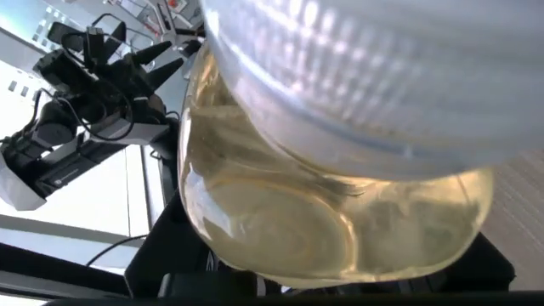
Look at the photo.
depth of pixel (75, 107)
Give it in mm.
470
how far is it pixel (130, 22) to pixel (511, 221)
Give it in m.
3.811
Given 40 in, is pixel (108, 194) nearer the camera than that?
nope
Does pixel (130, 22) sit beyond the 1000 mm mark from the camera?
yep
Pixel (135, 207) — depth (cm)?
214.3
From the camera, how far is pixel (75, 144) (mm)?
515
